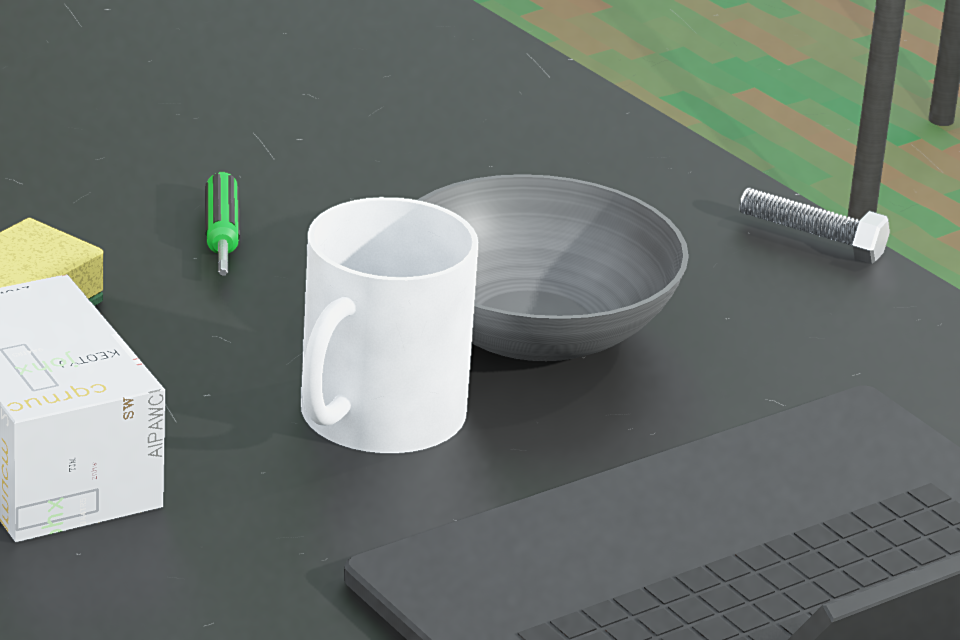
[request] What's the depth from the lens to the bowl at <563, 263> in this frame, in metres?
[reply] 1.92 meters
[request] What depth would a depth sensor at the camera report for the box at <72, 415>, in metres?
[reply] 1.65 meters
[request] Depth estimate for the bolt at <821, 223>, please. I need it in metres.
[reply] 1.98 meters
